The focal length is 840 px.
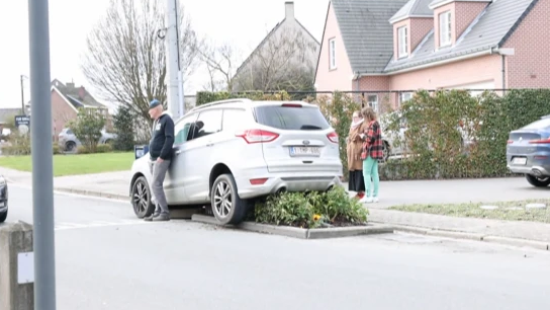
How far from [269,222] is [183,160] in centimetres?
209

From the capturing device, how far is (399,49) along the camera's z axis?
4035 centimetres

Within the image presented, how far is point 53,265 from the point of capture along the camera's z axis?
3.76 metres

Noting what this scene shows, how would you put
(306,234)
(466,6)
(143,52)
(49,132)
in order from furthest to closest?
(143,52), (466,6), (306,234), (49,132)

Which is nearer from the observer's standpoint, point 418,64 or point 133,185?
point 133,185

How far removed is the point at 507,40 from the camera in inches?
1192

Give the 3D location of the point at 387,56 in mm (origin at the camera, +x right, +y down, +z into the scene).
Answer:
(5680, -4971, 42372)

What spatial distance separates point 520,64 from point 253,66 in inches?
973

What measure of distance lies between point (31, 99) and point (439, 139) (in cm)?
1946

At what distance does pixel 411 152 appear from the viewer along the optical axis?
2231 centimetres

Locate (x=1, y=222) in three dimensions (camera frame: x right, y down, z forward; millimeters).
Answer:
(-4622, 1139, 14556)

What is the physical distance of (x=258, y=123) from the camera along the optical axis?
1239 cm

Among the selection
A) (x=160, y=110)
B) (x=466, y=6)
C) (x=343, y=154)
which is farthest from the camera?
(x=466, y=6)

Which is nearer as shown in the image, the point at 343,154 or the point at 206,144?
the point at 206,144

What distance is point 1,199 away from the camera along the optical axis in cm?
1403

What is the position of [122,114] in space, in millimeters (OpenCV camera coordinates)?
(-9385, -2467, 52764)

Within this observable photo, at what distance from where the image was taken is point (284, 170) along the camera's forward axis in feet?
40.1

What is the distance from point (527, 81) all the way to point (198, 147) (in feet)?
66.6

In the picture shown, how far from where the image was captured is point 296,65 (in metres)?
58.3

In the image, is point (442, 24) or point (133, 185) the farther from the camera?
point (442, 24)

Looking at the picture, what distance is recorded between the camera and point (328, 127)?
12.9 metres

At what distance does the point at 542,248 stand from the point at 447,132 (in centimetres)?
1255

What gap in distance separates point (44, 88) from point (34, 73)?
0.27 ft
